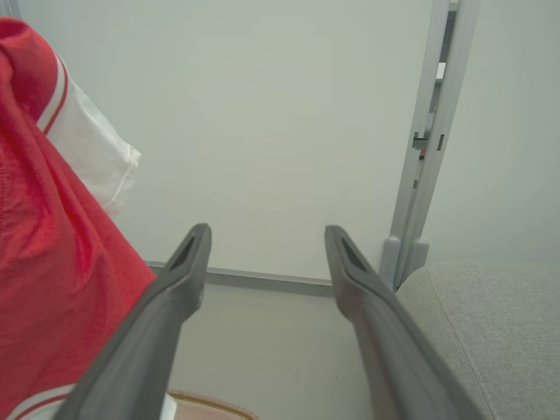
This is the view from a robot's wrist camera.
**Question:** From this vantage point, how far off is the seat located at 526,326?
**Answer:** It's 32.3 centimetres away.

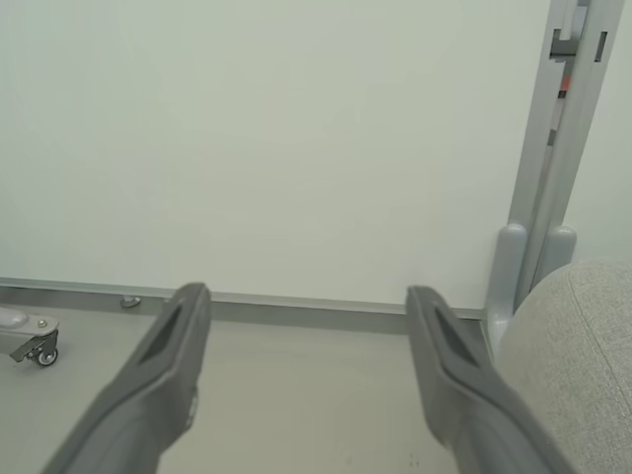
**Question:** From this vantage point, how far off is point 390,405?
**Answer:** It's 71.8 centimetres away.

